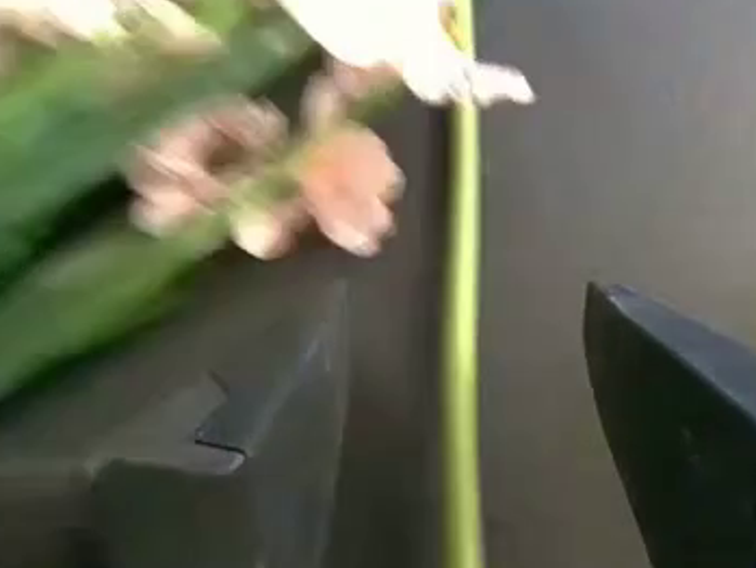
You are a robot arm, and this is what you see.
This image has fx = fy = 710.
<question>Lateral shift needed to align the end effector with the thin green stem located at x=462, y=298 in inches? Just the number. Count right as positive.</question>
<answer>-0.1</answer>
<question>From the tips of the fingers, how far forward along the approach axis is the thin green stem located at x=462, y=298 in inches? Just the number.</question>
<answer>0.7</answer>
